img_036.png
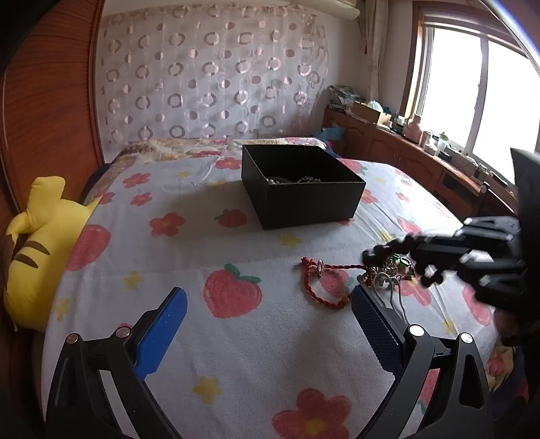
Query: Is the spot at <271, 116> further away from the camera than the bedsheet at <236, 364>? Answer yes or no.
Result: yes
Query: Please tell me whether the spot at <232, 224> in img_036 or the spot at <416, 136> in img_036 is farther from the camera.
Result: the spot at <416, 136> in img_036
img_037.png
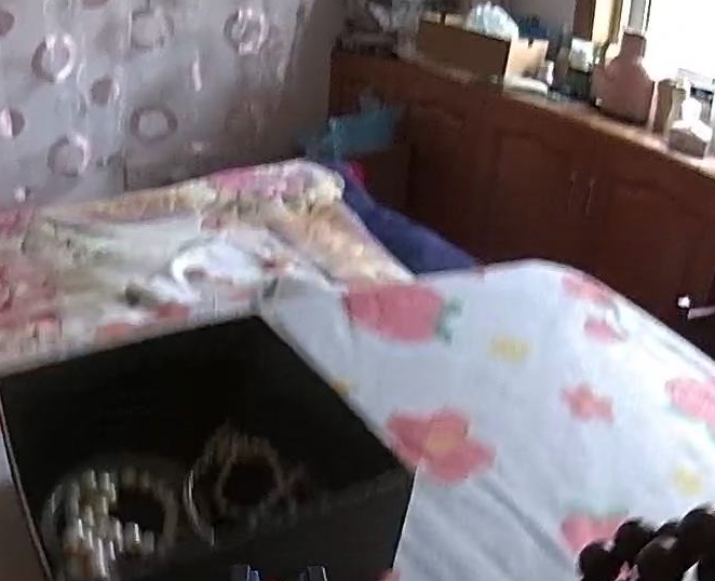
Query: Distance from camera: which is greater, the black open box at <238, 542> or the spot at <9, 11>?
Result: the spot at <9, 11>
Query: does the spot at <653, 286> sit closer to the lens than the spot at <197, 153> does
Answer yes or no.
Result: yes
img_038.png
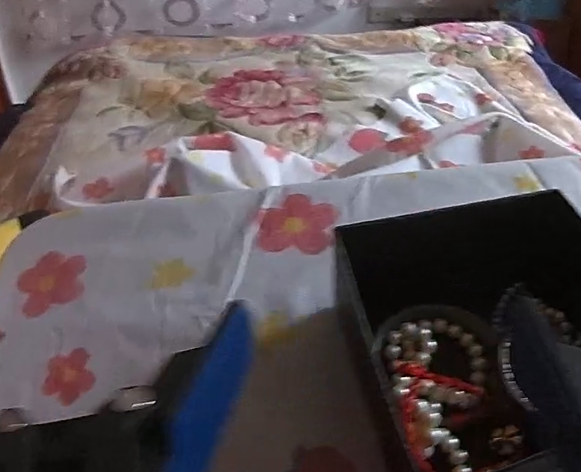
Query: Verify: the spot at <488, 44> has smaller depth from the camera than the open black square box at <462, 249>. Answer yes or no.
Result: no
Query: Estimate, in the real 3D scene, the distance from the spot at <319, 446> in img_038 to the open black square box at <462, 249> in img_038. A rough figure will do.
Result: approximately 12 centimeters
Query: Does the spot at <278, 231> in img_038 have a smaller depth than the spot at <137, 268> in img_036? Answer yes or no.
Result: no
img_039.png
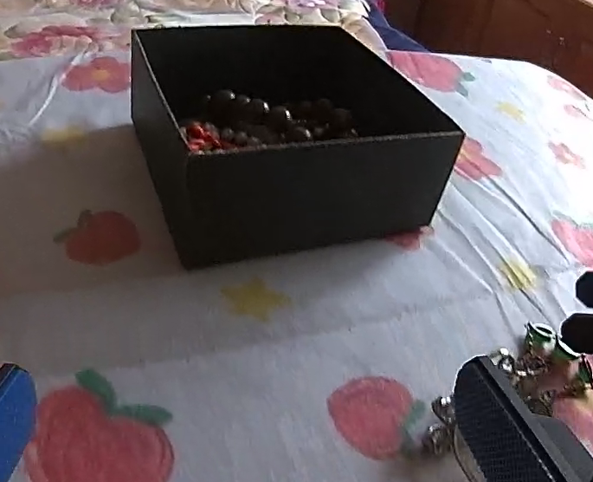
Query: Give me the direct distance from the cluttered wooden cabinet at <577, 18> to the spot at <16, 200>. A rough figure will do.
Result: approximately 156 centimeters
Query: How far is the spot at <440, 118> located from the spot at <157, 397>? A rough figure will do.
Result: approximately 17 centimeters
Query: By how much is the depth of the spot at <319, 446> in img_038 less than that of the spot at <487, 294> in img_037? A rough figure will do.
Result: 29 centimeters
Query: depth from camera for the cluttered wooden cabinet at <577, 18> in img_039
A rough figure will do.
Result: approximately 129 centimeters
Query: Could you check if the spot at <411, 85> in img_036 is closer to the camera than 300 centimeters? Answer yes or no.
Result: yes
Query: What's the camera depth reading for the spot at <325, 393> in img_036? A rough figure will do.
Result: approximately 11 centimeters
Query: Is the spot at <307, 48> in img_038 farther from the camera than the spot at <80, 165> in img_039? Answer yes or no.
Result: yes
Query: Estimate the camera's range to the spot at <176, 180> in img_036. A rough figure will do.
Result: approximately 30 centimeters
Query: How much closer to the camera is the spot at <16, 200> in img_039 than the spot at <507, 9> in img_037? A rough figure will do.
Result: 187 centimeters
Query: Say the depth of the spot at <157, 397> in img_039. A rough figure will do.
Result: approximately 17 centimeters
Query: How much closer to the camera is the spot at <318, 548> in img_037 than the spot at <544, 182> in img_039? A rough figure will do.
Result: 12 centimeters
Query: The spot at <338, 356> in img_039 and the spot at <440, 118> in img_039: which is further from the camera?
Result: the spot at <440, 118> in img_039
